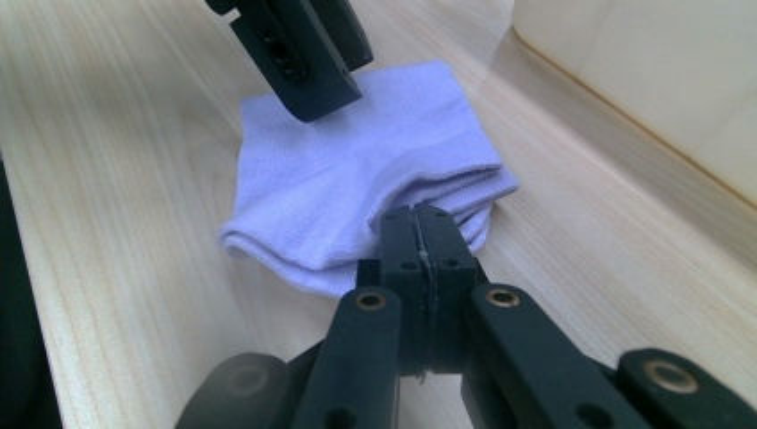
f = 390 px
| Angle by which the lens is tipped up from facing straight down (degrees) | 31 degrees |
